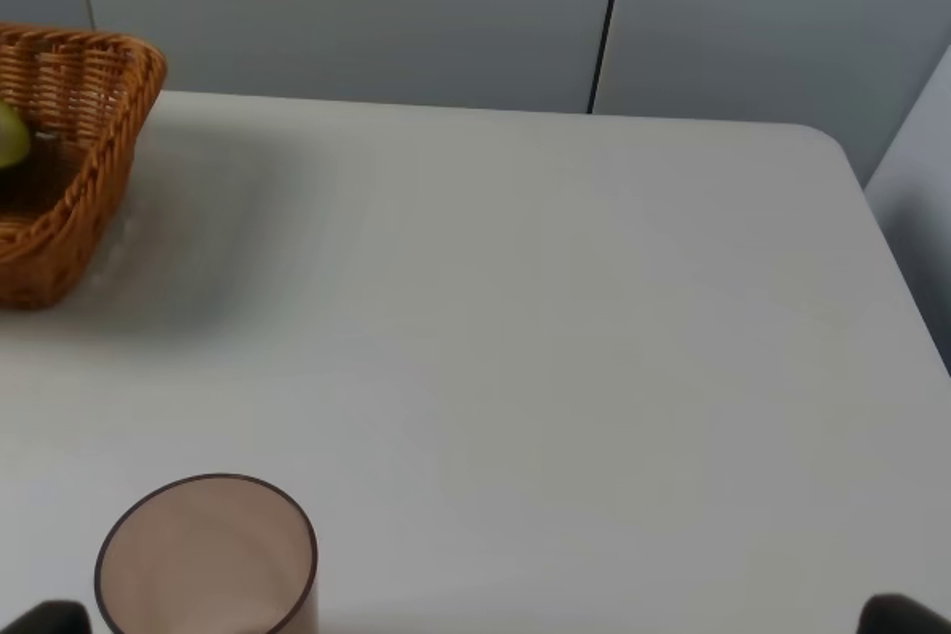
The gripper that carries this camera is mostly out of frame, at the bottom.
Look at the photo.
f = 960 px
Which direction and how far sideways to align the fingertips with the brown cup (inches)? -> 3.6 inches left
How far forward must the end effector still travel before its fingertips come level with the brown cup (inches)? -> 8.5 inches
